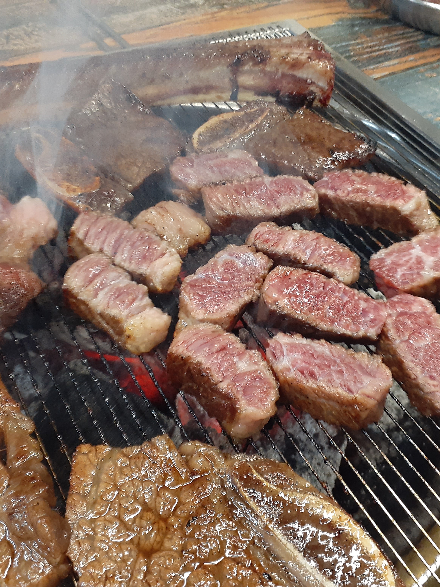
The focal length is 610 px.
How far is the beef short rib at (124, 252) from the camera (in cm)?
27.2
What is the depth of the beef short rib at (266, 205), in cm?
30.2
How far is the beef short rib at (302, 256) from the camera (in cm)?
28.3
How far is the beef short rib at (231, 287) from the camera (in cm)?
24.9
